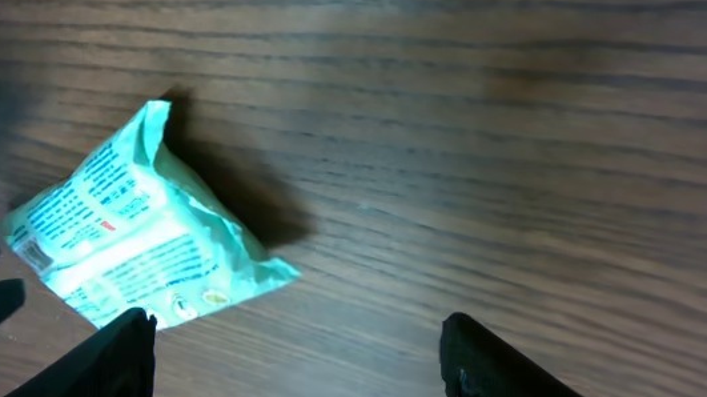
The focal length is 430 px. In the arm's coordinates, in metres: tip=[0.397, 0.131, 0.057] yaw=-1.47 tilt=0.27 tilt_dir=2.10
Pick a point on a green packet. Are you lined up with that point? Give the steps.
Green packet: at (131, 241)
Spot straight below the gripper: (354, 186)
Error right in the image ≈ -0.078 m
Error up in the image ≈ -0.022 m
Image right, in the arm's axes = (cos(yaw), sin(yaw)) = (cos(-1.47), sin(-1.47)) = (0.101, -0.995)
Image up, in the arm's axes = (-sin(yaw), cos(yaw)) = (0.995, 0.101)
Move = error right * image right + error up * image up = -0.078 * (0.101, -0.995) + (-0.022) * (0.995, 0.101) = (-0.030, 0.075) m
New position = tip + move = (0.397, 0.131) + (-0.030, 0.075) = (0.367, 0.206) m
Distance to move = sqrt((-0.030)^2 + 0.075^2) = 0.081 m
Lined up (within 0.02 m)? 0.081 >= 0.02, so no
